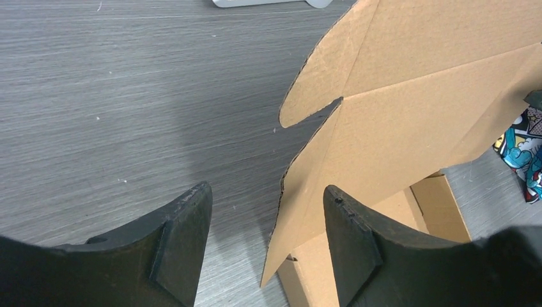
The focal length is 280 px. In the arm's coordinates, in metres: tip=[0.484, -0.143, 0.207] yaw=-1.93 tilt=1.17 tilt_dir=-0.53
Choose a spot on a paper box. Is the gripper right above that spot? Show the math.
Paper box: pixel (427, 65)
Spot straight below the gripper: (209, 210)
Error right in the picture ≈ 0.084 m
Error up in the picture ≈ 0.070 m
Picture right, in the arm's axes = (cos(yaw), sin(yaw)) = (cos(-1.93), sin(-1.93)) = (-0.352, -0.936)
Picture up, in the arm's axes = (-sin(yaw), cos(yaw)) = (0.936, -0.352)
Move = error right · picture right + error up · picture up = 0.084 · (-0.352, -0.936) + 0.070 · (0.936, -0.352) = (0.036, -0.103) m
Target = tip + move = (0.484, -0.143) + (0.036, -0.103) = (0.520, -0.246) m
Distance to move = √(0.036² + (-0.103)²) = 0.109 m
Lined up (within 0.02 m)? 0.109 ≥ 0.02, so no
